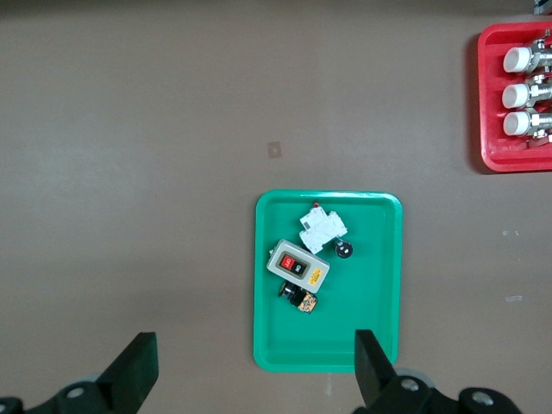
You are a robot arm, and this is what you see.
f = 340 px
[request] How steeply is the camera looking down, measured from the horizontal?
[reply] approx. 88°
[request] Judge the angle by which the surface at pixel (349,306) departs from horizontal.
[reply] approx. 1°
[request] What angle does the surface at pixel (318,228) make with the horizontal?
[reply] approx. 2°
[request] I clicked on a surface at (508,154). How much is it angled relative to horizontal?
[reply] approx. 4°
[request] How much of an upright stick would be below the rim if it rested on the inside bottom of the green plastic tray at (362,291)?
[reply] approx. 2.5 centimeters
